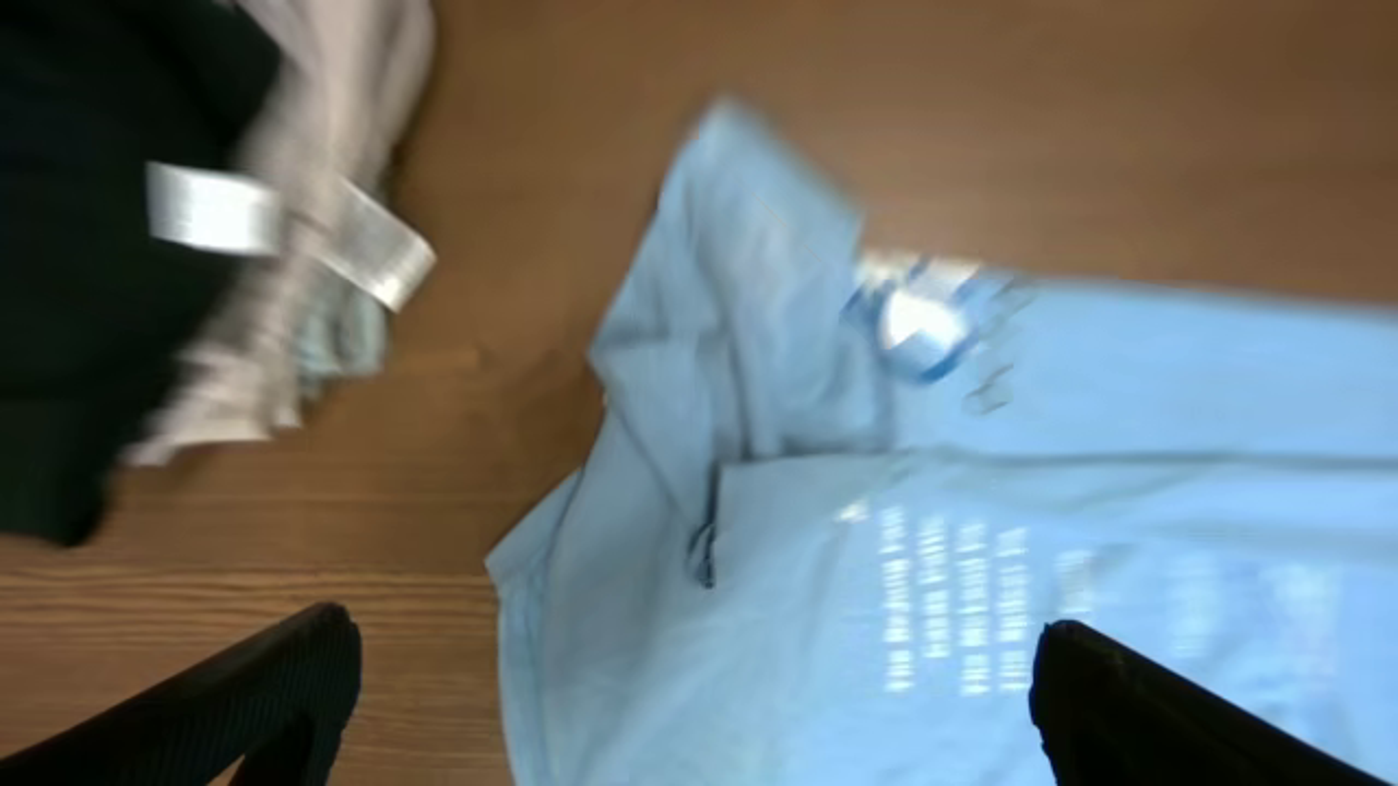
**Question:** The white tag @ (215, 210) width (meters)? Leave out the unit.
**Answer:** 0.029

